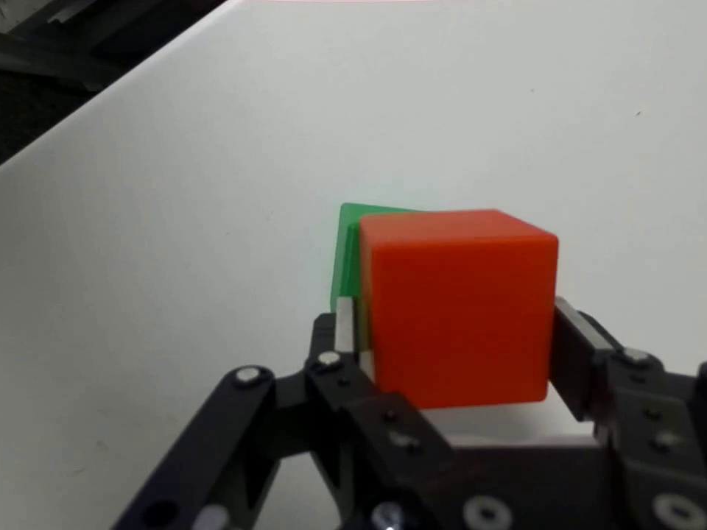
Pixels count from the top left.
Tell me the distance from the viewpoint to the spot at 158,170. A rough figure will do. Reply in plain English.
Estimated at 217mm.
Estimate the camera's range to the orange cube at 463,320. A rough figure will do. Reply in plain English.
The camera is 145mm from the orange cube at 463,320.
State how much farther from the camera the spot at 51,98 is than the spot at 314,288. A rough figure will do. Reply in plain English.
The gap is 790mm.
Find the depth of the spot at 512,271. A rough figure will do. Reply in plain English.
The spot at 512,271 sits about 143mm away.
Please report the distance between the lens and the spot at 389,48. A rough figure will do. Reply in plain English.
Estimated at 209mm.
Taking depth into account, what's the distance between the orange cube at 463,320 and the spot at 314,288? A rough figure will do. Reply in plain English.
It's about 102mm.
